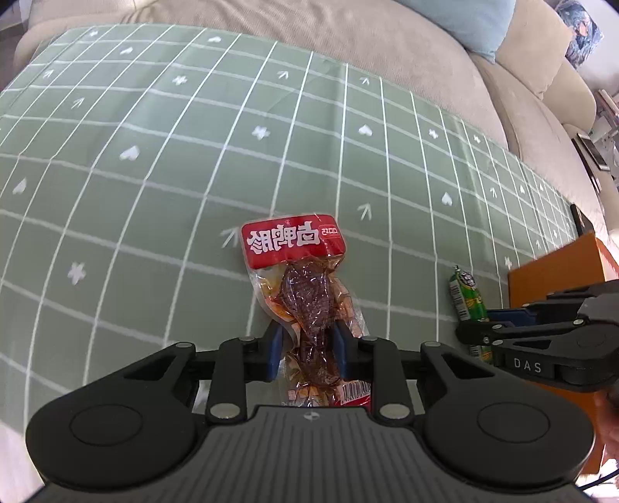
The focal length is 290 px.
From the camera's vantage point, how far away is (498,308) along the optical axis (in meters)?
0.237

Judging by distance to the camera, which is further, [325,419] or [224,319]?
[224,319]

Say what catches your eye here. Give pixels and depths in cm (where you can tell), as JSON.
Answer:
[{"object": "light blue cushion", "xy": [464, 19]}, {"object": "sausage", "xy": [466, 298], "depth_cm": 20.8}, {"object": "beige sofa", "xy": [425, 50], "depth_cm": 41.0}, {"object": "green checked cloth", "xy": [193, 174], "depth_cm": 18.6}]

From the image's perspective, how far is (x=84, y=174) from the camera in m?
0.158

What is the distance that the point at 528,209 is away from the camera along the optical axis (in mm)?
332

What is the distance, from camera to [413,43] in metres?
0.403

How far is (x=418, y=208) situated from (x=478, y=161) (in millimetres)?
169

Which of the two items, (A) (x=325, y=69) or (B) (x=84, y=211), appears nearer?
(B) (x=84, y=211)

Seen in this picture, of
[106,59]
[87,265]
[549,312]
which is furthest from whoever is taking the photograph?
[106,59]

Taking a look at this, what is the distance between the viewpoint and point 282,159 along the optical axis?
21.4cm

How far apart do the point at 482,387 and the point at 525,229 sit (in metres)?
0.354

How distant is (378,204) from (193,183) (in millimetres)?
143

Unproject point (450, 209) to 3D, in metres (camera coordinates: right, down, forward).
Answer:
(0.139, -0.049, 0.260)

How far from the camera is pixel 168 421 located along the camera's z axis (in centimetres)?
5.2

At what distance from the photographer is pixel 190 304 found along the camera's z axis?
0.157 meters

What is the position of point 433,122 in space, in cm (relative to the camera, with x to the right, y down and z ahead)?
(15.7, -17.3, 31.4)

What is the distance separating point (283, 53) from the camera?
0.897 feet

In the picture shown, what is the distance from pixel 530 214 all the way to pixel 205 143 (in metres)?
0.426
